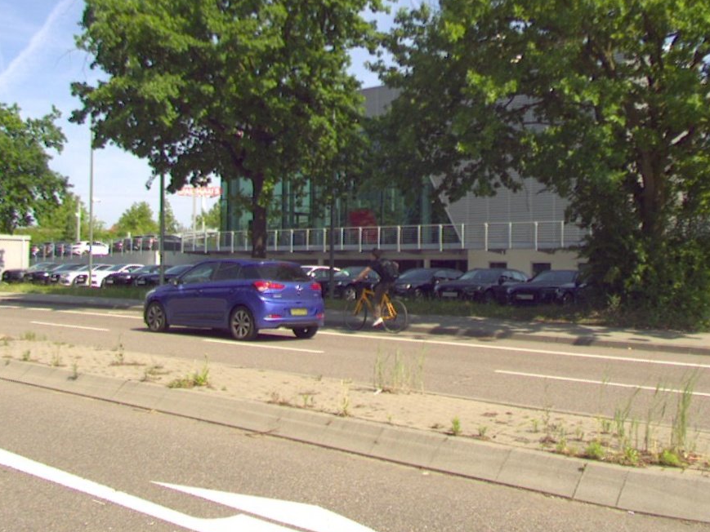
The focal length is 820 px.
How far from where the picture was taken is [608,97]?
18.4m

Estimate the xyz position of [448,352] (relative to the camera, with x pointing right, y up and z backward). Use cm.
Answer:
(157, -139, -1368)

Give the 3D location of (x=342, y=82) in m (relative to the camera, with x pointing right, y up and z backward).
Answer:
(-0.36, 5.25, -23.83)

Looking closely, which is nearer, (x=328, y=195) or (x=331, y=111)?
(x=328, y=195)

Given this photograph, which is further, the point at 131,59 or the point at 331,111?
the point at 331,111

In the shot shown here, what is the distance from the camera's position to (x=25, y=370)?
898 cm

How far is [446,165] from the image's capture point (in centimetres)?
1904

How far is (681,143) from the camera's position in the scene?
60.7 ft

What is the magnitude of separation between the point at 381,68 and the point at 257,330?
762cm

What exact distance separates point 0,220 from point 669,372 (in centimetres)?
3733

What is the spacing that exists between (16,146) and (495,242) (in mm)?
24197

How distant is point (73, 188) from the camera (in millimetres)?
39776

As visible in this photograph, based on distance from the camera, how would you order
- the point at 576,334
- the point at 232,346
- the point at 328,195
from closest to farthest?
the point at 232,346 → the point at 576,334 → the point at 328,195

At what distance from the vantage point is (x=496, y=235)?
138 feet

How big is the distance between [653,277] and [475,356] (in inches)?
282

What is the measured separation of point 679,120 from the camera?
1732 cm

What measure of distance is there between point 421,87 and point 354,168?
5.25 metres

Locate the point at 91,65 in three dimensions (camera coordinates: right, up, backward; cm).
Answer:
(-784, 581, -2396)

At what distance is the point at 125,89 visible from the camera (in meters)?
21.3

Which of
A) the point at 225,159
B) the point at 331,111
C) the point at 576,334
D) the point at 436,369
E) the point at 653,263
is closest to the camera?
the point at 436,369

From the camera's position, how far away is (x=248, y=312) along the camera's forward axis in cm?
1419

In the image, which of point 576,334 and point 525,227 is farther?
point 525,227

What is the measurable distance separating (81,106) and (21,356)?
53.9ft
